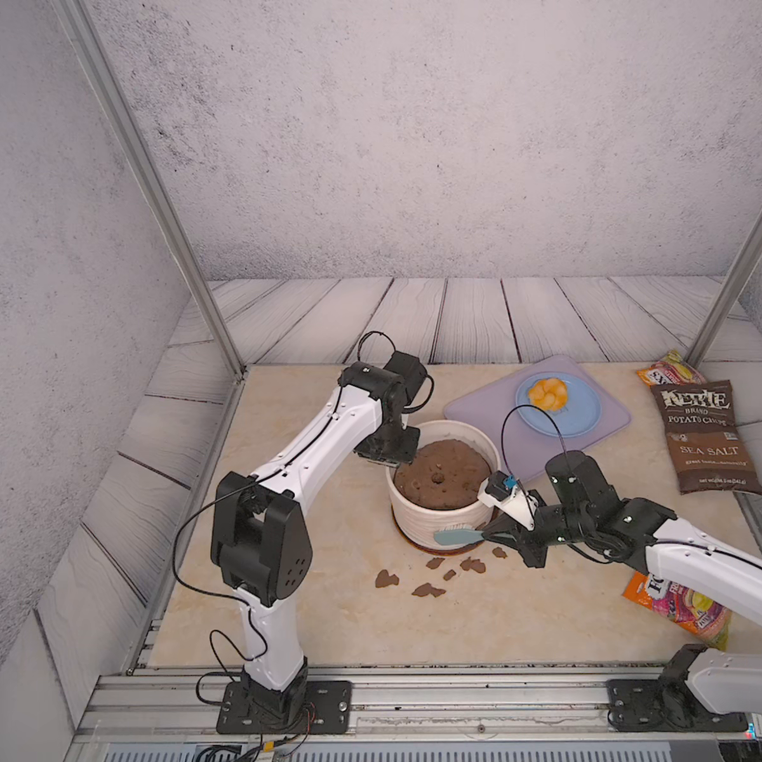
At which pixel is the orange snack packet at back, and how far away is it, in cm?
(671, 369), 118.0 cm
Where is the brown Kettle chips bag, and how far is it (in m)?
(697, 418), 1.073 m
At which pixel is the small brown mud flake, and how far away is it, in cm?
(425, 588), 87.0 cm
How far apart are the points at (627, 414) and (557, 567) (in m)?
0.423
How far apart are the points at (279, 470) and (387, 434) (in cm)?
22.5
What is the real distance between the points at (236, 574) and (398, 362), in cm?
36.0
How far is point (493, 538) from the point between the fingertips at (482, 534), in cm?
2.2
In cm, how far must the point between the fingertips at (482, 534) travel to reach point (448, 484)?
13.7
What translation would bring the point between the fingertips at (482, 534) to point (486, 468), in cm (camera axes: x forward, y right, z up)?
13.8, 2.0, 8.7
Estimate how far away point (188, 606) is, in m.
0.850
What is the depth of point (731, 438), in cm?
105.4
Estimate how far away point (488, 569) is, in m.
0.896
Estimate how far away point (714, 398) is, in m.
1.104
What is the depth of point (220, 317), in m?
1.142
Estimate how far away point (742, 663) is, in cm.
57.3
